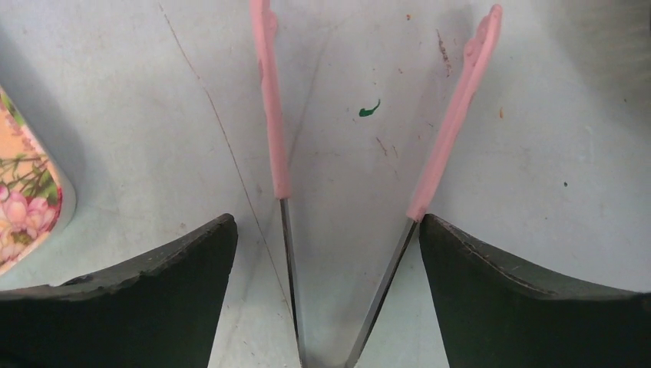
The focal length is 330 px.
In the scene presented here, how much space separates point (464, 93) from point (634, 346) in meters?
0.131

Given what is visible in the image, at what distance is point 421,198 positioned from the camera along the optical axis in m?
0.154

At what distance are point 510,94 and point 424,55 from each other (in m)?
0.045

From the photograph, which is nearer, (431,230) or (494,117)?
(431,230)

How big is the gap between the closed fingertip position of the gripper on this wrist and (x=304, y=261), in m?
0.020

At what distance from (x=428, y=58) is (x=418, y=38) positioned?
0.011m

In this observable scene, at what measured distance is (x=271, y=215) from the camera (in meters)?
0.154

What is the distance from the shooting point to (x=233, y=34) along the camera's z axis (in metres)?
0.163

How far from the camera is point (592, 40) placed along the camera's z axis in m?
0.160

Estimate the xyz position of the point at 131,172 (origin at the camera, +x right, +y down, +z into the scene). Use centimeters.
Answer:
(-9.4, -0.6, 15.7)

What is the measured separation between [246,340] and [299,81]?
0.404 feet

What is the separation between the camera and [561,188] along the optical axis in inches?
6.03

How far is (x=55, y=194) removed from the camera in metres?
0.153

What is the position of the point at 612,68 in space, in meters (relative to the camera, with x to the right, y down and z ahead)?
(0.138, -0.056, 0.159)

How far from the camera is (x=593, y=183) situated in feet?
0.503

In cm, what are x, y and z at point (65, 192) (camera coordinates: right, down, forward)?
(-11.4, 0.4, 14.2)

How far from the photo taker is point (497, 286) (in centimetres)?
8.1

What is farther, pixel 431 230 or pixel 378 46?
pixel 378 46

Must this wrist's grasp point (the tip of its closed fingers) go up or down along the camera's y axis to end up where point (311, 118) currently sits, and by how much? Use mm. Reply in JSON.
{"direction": "up", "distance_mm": 50}

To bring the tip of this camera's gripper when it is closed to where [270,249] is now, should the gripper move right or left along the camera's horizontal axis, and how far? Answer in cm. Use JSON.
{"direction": "left", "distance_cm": 2.6}

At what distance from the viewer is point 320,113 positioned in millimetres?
159

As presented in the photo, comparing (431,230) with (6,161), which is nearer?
(431,230)

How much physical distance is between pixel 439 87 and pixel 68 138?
18.2 cm

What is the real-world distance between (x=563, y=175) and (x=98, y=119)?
224 millimetres

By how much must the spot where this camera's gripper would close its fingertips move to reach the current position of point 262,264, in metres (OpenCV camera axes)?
(-0.029, 0.019, 0.003)
